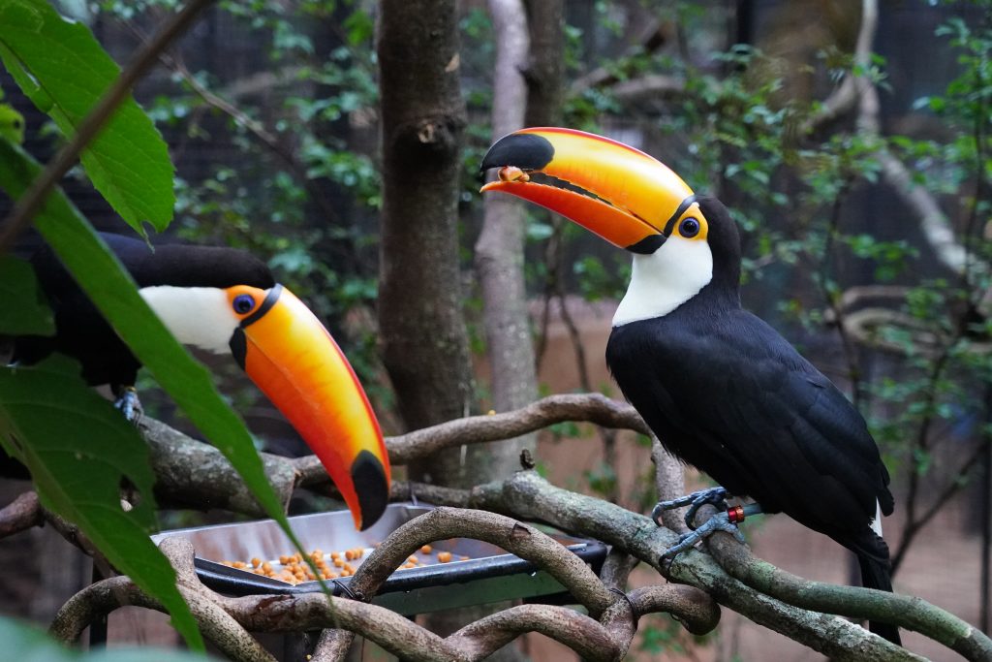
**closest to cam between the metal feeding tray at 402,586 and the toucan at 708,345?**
metal feeding tray

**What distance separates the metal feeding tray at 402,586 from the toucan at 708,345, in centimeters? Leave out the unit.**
37.8

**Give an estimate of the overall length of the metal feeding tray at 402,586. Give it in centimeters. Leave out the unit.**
37.1

